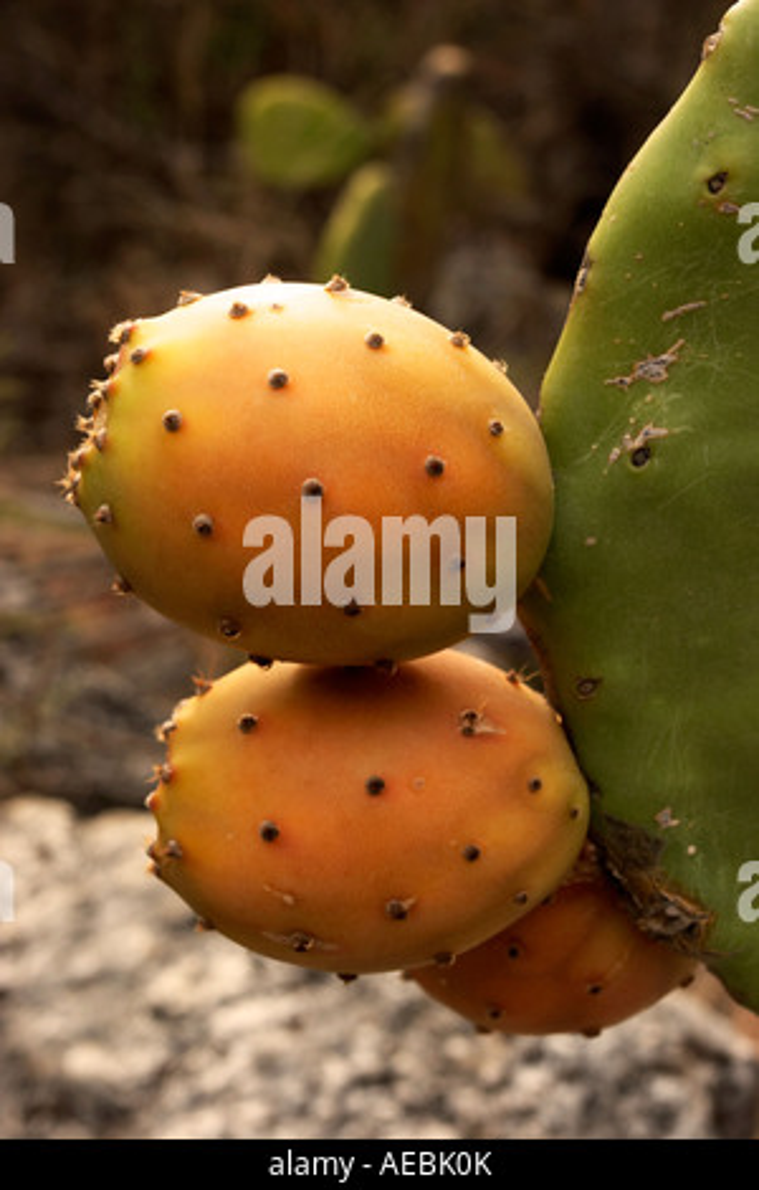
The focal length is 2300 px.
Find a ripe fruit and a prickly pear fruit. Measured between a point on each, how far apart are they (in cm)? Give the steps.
Ripe fruit: at (368, 808), depth ≈ 36.2 cm
Prickly pear fruit: at (320, 462), depth ≈ 34.2 cm
Offset across the image ≈ 5.4 cm
Depth offset = 36.2 - 34.2 = 2.0 cm
Total distance = sqrt(offset across the image^2 + depth offset^2) = sqrt(5.4^2 + 2.0^2) = 5.8 cm
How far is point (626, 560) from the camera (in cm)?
38.0
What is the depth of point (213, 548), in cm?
34.3
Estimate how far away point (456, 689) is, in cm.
37.7
